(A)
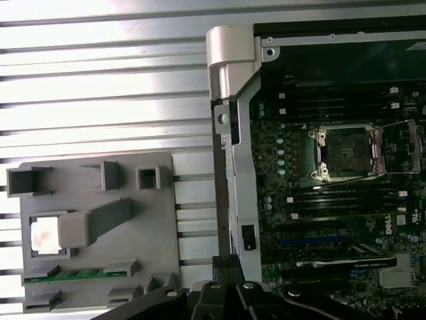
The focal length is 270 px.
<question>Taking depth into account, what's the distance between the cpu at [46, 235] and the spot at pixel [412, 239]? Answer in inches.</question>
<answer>19.2</answer>
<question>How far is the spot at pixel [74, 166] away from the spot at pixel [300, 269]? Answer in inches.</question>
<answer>13.4</answer>
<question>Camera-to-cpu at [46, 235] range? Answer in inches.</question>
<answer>13.9</answer>
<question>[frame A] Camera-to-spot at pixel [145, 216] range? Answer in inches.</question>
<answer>14.5</answer>
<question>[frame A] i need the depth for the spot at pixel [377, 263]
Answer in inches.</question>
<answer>11.0</answer>
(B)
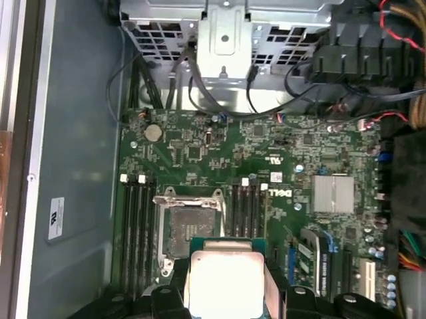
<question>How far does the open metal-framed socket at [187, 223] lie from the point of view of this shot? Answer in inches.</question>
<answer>11.8</answer>
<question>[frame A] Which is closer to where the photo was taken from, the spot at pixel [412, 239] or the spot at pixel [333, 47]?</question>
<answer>spot at pixel [333, 47]</answer>
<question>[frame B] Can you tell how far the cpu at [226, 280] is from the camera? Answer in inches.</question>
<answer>5.8</answer>
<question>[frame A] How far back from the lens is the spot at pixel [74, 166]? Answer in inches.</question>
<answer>14.6</answer>
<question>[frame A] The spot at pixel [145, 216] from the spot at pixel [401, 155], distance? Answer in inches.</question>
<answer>14.1</answer>
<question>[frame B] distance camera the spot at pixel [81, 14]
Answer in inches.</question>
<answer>8.3</answer>
